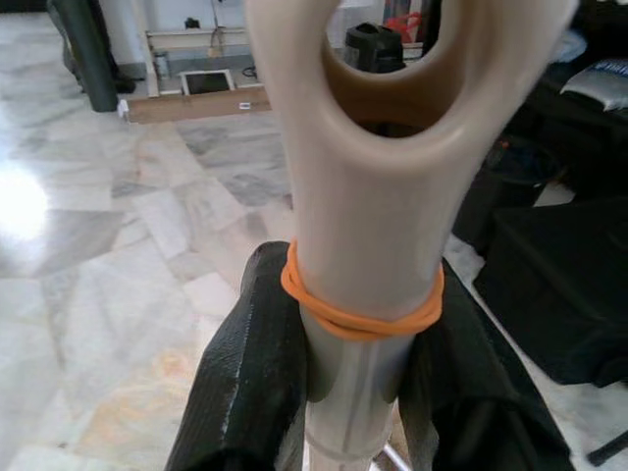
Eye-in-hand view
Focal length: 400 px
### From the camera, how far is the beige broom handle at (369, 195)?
about 0.065 m

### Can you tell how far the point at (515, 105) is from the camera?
about 0.064 m

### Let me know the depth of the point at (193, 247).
about 1.200 m

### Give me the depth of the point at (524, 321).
about 0.943 m

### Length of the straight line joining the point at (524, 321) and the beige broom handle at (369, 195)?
about 1.022 m

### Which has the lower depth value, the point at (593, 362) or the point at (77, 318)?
the point at (593, 362)

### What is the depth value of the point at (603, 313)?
about 0.779 m

